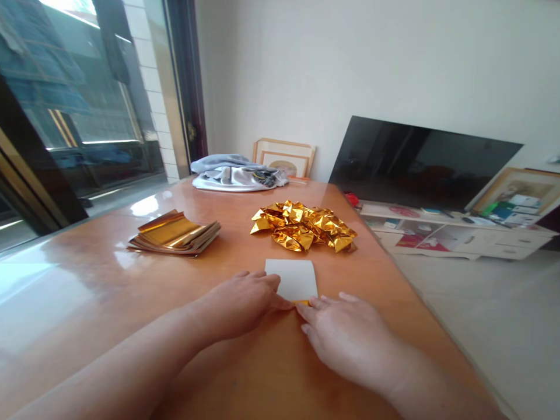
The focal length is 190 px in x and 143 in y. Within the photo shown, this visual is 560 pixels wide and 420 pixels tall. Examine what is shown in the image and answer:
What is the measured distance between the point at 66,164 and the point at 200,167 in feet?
1.977

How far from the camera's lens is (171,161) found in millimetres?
1472

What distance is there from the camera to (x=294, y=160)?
1.553 meters

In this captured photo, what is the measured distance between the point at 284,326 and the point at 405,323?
0.202 m

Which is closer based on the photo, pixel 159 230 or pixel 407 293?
pixel 407 293

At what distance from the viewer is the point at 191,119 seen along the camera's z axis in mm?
1224

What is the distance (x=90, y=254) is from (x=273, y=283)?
411 mm

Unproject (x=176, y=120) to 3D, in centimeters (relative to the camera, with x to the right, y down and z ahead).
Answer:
(-61.2, -70.7, 121.5)

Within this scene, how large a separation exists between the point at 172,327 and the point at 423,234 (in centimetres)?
218.6

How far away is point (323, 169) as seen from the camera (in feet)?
4.839

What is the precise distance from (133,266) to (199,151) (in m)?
1.209

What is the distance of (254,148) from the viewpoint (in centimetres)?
155.9

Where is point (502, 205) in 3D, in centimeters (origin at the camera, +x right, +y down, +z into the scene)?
(207.7, -5.9, 154.3)

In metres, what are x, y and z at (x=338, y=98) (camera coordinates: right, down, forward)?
(0.393, -0.971, 1.231)

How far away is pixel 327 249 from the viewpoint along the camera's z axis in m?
0.482

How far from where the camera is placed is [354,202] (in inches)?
54.08

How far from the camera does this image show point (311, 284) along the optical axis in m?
0.356

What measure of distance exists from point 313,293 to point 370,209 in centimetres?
130.7

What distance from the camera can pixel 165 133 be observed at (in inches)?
53.51
